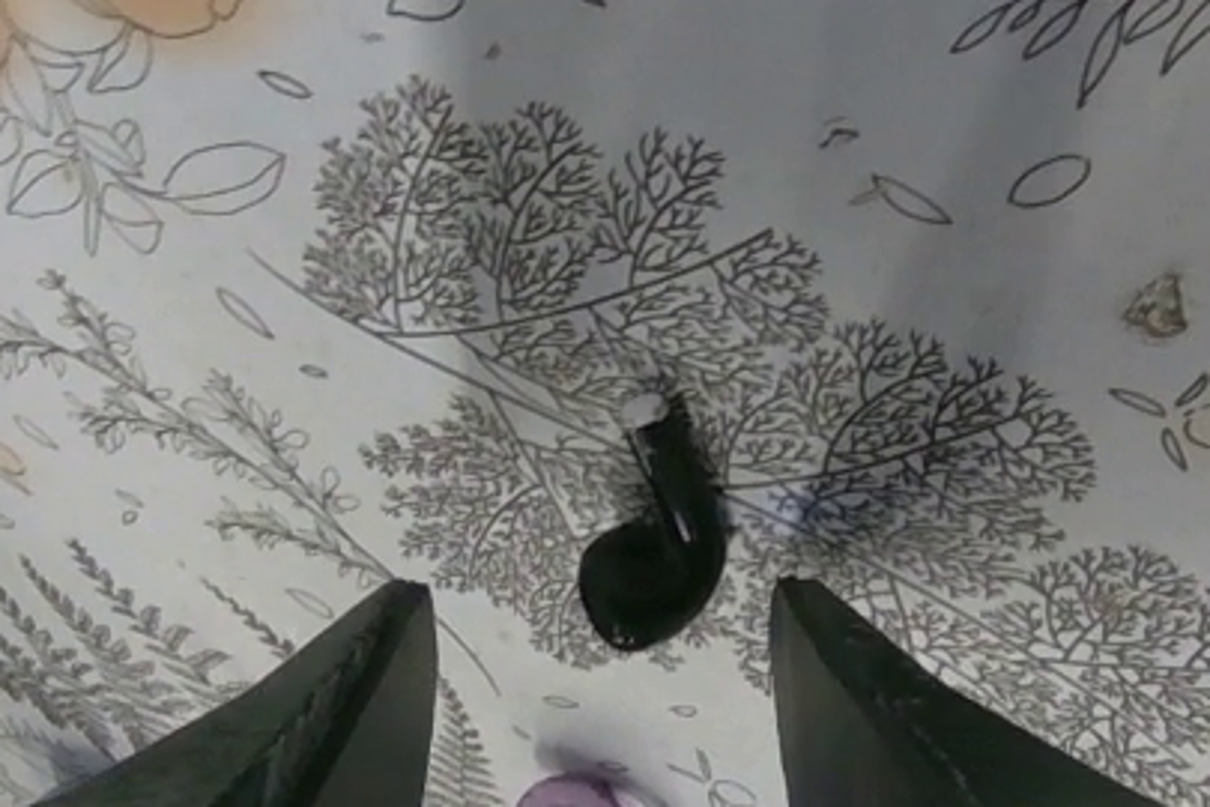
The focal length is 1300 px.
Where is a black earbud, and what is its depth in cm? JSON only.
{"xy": [655, 563], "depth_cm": 15.2}
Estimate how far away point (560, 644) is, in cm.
18.6
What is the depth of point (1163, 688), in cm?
14.5
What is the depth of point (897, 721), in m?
0.098
